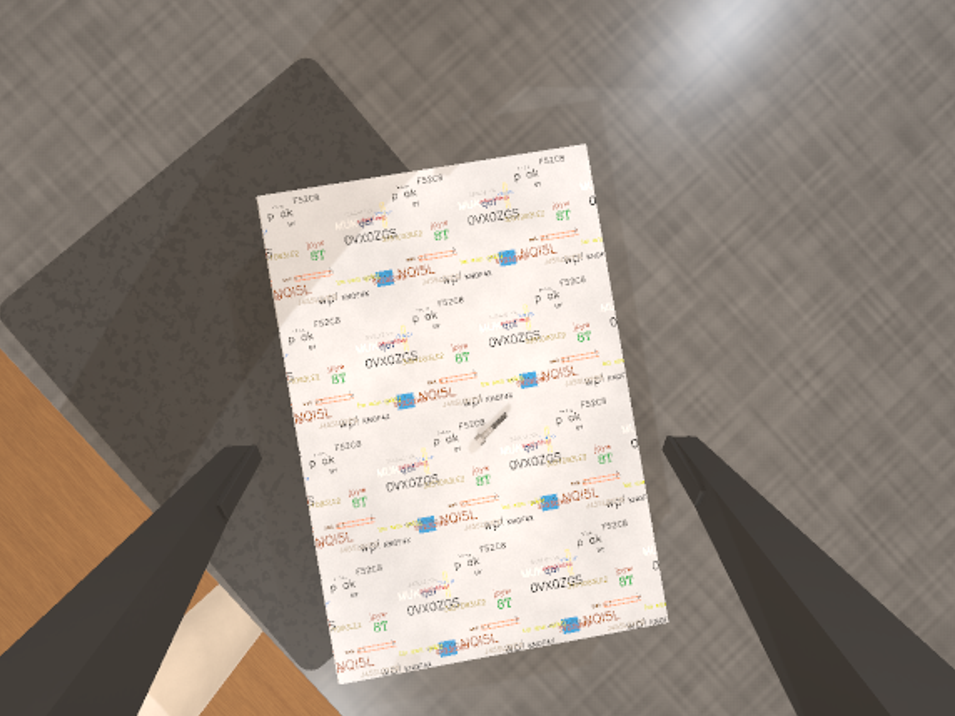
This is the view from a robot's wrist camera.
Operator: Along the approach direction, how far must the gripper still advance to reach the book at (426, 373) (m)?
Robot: ~0.085 m
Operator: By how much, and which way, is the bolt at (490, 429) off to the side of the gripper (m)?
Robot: 0.012 m to the right
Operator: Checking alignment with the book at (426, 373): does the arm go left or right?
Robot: Left
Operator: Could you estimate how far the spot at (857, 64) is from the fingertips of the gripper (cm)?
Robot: ~33.0 cm
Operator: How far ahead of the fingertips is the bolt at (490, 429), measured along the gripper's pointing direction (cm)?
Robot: ~6.6 cm
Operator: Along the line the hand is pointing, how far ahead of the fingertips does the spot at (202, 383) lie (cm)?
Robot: ~11.3 cm
